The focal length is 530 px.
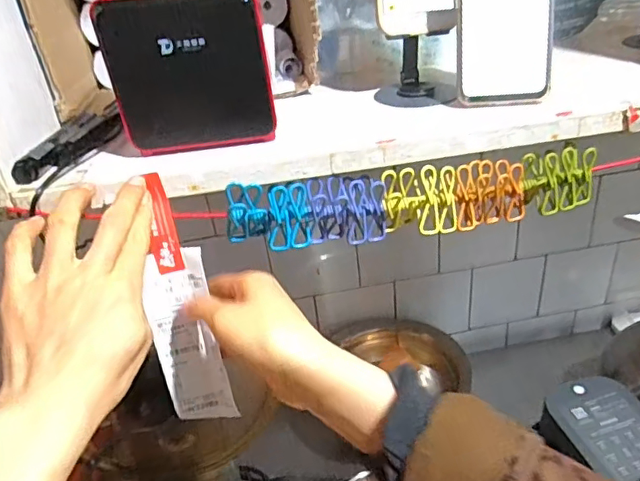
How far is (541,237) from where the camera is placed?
3.244ft

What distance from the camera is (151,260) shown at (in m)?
0.416

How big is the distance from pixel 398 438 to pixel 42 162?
1.093ft

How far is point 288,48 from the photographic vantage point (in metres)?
0.631

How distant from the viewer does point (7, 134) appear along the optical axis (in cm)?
41.3

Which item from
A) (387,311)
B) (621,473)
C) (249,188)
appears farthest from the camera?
(387,311)

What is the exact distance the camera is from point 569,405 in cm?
67.4

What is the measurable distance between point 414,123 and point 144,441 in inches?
19.07

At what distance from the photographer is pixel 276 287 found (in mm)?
382

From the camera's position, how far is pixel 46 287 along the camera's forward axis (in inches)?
13.26

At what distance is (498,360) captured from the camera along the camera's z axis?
1095 millimetres

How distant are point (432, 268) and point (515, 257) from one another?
0.558 feet

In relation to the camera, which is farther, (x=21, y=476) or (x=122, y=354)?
(x=122, y=354)

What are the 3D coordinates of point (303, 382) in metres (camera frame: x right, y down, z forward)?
(-0.009, 0.090, 0.329)

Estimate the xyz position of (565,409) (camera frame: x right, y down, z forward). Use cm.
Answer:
(32.7, 22.5, 66.9)

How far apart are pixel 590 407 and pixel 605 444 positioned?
6.0 centimetres

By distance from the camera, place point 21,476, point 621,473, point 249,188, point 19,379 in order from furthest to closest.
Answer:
point 621,473, point 249,188, point 19,379, point 21,476

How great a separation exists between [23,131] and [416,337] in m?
0.714

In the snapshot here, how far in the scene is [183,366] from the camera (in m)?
0.438

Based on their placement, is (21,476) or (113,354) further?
(113,354)

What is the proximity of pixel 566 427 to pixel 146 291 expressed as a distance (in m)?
0.544

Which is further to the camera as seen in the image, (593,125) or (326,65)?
(326,65)

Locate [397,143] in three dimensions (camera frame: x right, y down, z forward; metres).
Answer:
(0.062, -0.075, 0.417)
